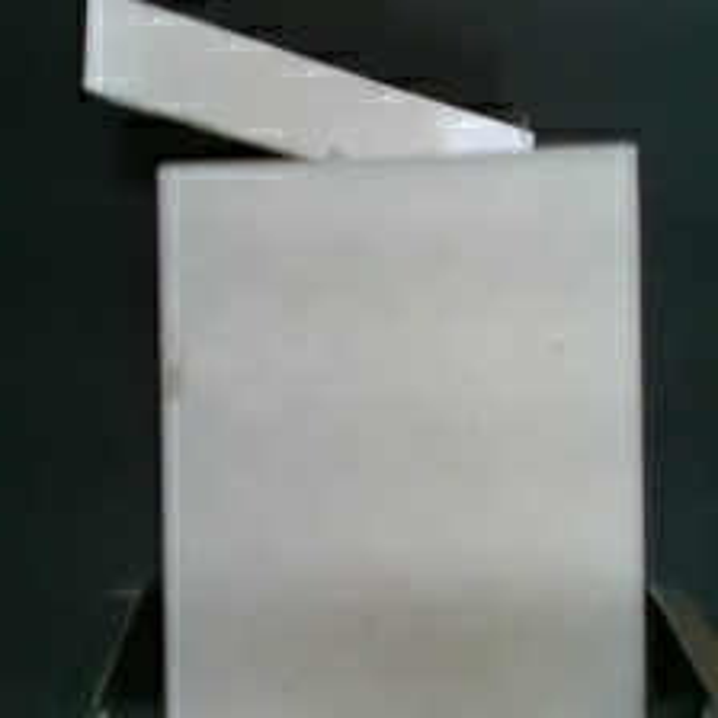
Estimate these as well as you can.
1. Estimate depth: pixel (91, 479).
Around 23.0 cm.
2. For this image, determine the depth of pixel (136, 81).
I'd say 18.7 cm.
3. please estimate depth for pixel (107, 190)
I'd say 21.9 cm.
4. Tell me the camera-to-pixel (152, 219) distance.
Pixel (152, 219) sits about 22.1 cm away.
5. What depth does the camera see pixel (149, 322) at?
The depth is 22.5 cm.
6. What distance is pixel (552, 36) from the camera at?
It's about 22.8 cm away.
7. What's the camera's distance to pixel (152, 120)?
It's roughly 21.8 cm from the lens.
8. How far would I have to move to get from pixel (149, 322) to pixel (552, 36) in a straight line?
Approximately 19.4 cm.
